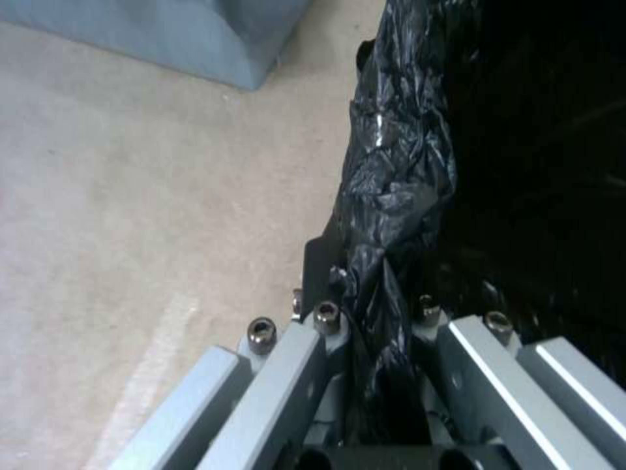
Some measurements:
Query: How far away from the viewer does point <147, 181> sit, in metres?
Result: Close to 0.588 metres.
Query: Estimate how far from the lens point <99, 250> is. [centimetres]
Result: The depth is 54.1 centimetres.
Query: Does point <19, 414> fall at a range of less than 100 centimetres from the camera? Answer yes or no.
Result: yes
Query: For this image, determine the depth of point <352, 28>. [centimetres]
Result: Looks like 68.3 centimetres.
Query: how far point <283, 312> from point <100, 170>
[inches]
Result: Straight line: 17.4 inches.
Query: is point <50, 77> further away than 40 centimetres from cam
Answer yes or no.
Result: yes
